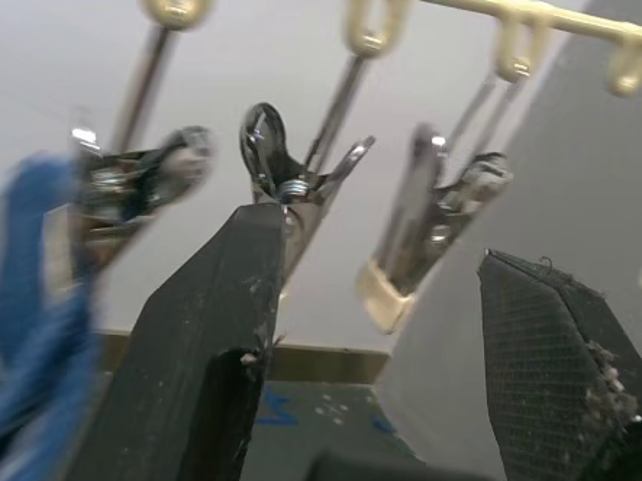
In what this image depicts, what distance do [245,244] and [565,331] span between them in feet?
0.149

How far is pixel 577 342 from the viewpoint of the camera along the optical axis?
7.3cm

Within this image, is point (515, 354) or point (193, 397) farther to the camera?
point (515, 354)

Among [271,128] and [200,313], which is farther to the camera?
[271,128]

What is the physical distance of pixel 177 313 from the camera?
0.069 metres

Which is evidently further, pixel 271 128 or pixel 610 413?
pixel 271 128

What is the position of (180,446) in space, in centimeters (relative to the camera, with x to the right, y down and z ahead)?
(-1.3, 2.0, 5.6)

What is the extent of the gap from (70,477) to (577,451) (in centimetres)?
5.5

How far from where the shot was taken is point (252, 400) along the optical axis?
6.8cm

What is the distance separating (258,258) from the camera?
0.079 m

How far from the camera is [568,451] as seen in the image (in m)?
0.069

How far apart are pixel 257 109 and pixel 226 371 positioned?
103mm

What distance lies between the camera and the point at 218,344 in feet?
0.214

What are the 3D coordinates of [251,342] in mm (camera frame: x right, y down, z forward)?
(-8, 12, 66)

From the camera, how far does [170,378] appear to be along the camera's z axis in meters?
0.061

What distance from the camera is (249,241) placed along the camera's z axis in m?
0.083

